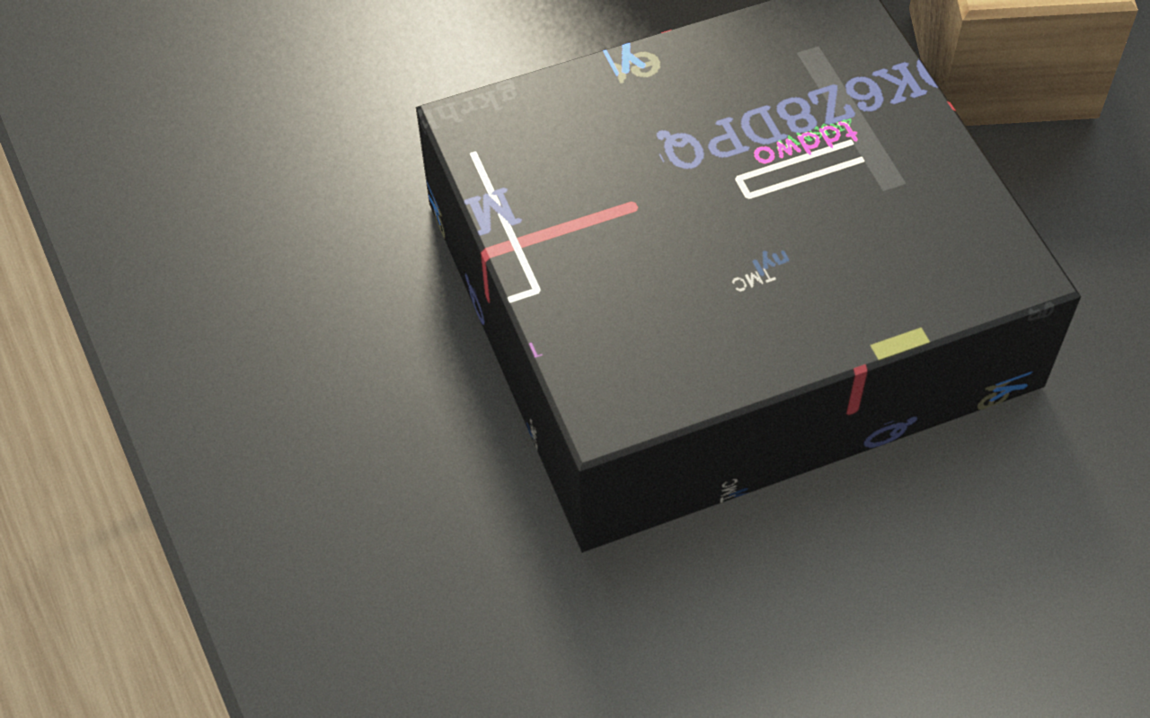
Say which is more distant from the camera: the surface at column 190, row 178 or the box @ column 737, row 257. It would be the surface at column 190, row 178.
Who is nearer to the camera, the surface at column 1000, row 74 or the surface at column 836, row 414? It looks like the surface at column 836, row 414 is nearer.
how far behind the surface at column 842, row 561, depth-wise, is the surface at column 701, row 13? Looks like 66 millimeters.
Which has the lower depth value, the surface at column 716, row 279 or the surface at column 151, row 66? It's the surface at column 716, row 279.
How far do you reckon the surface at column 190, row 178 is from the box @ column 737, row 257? About 110 millimeters.
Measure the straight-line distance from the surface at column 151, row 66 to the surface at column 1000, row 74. About 162 millimeters.
